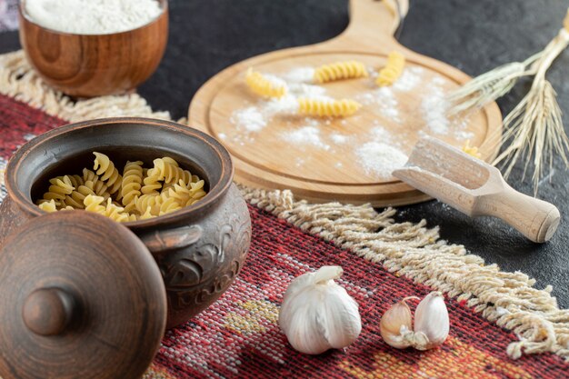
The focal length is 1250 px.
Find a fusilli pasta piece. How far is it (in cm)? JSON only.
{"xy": [327, 107], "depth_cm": 99.1}
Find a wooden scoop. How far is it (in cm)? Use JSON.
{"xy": [476, 188], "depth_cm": 88.2}
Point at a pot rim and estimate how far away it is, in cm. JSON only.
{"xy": [145, 121], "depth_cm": 79.1}
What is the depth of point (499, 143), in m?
0.97
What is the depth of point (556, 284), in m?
0.83
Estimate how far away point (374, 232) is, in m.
0.88
